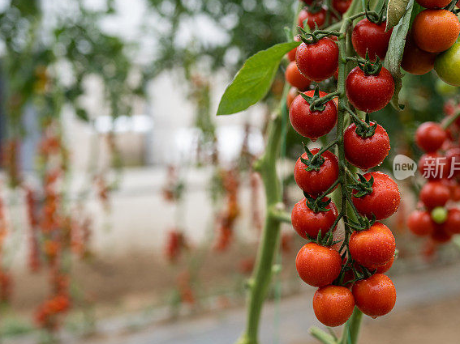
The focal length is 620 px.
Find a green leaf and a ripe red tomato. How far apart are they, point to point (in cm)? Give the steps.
Green leaf: pixel (399, 50), depth: about 37.0 cm
Ripe red tomato: pixel (379, 197), depth: about 38.2 cm
Gap in the image plane: about 8.8 cm
Depth gap = 38.2 - 37.0 = 1.2 cm
Total distance = sqrt(gap in the image plane^2 + depth gap^2) = sqrt(8.8^2 + 1.2^2) = 8.9 cm
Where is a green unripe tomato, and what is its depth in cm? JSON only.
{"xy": [458, 64], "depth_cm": 38.2}
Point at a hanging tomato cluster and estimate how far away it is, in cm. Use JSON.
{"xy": [446, 174], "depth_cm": 64.8}
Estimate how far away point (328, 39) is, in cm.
39.7
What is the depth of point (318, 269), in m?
0.383
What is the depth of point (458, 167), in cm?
66.2
